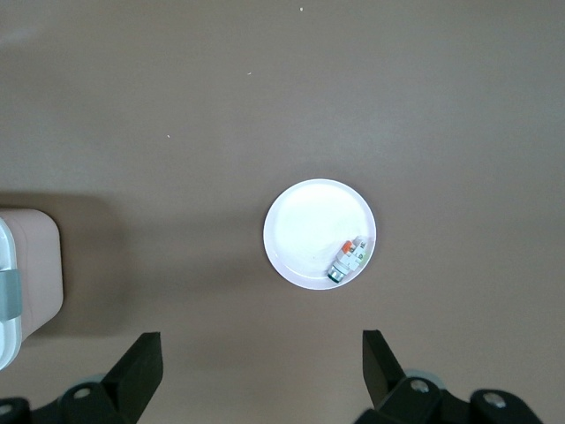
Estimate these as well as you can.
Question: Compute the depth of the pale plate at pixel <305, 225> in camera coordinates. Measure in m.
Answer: 0.574

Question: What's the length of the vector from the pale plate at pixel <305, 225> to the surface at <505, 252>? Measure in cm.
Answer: 34.4

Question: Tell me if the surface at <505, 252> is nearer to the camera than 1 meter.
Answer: Yes.

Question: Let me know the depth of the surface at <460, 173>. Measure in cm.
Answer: 56.2

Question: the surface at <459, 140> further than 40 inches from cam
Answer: No.

